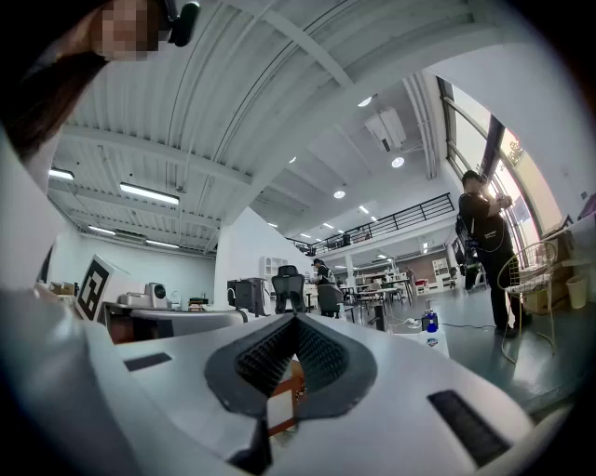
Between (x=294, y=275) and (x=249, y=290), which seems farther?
(x=249, y=290)

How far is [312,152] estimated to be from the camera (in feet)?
15.744

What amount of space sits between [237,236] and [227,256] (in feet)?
3.202

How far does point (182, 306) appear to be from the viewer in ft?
12.982

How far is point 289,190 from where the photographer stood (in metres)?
6.934

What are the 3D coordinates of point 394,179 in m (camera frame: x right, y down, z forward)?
(4.293, -2.841, 5.204)

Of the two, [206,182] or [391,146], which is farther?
[391,146]

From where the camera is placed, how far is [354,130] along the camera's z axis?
380.2cm

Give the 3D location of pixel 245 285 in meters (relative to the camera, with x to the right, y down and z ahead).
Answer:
(-1.065, 0.862, 2.708)

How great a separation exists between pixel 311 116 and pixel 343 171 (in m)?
5.257

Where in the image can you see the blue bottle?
[431,325]

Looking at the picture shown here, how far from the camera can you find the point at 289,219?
908.0 centimetres

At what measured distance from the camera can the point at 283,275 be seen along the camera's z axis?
6.725 feet

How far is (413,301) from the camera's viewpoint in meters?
3.241

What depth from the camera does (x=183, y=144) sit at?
1.358 meters

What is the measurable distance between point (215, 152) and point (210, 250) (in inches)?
164.86

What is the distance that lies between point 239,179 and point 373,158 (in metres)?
5.507

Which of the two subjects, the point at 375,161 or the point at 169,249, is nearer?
the point at 169,249
